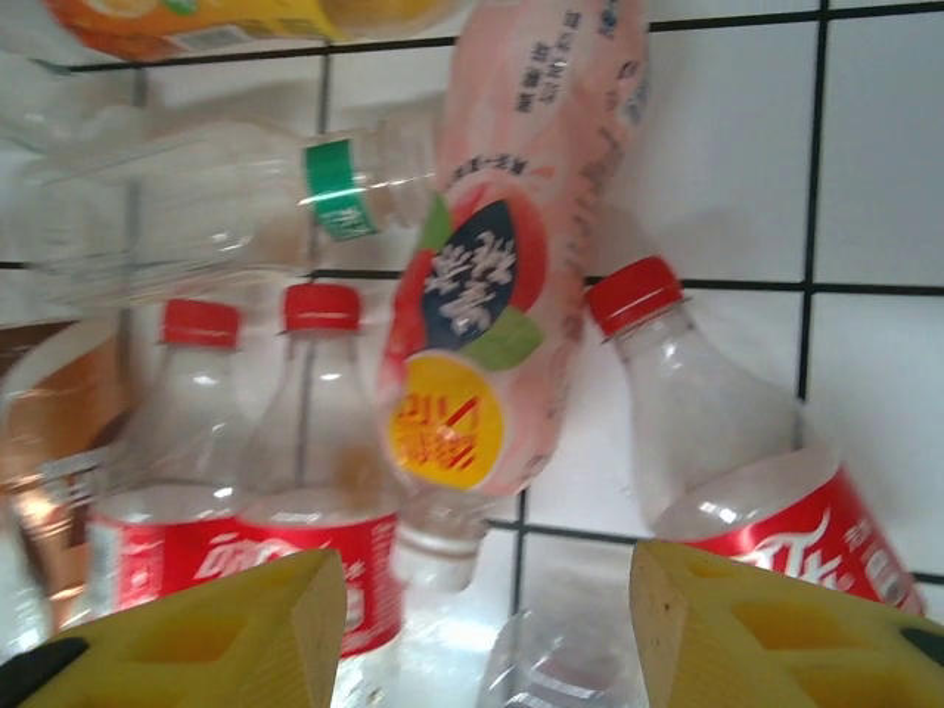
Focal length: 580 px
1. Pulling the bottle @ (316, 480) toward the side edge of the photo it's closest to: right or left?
Left.
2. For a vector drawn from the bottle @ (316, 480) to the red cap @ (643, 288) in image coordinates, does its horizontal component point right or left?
Right.
